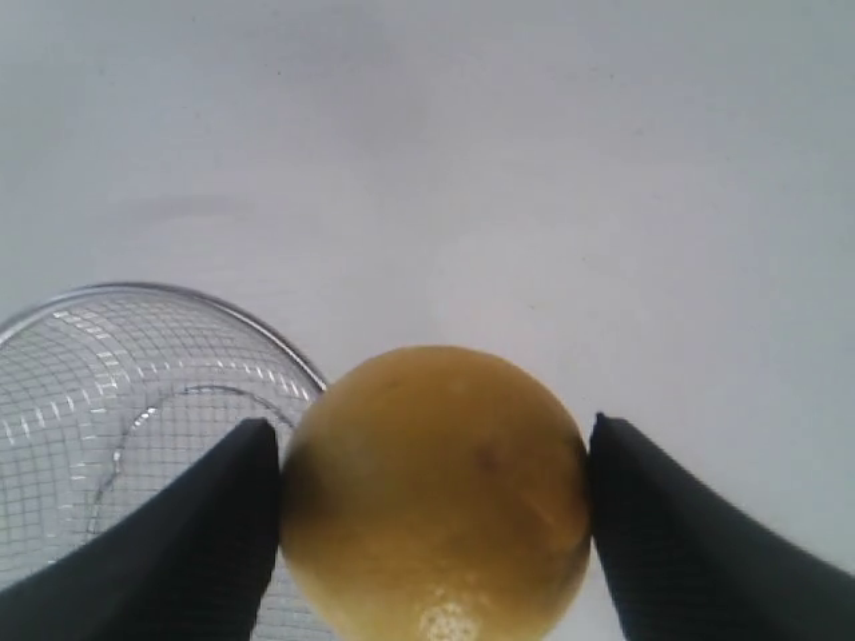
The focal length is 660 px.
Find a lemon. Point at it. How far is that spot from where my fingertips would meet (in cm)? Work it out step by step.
Where the fingertips would meet: at (434, 466), depth ≈ 12.0 cm
Lemon: at (437, 514), depth ≈ 10.2 cm
Forward = object depth - fingertip depth = 10.2 - 12.0 = -1.8 cm
Right of the fingertips ≈ 0.0 cm
Down from the fingertips ≈ 0.3 cm
Distance = √(forward² + right² + down²) = √((-1.8)² + 0.0² + 0.3²) = 1.8 cm
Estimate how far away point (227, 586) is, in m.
0.09
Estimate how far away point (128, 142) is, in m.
0.30
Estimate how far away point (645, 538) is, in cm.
9.2
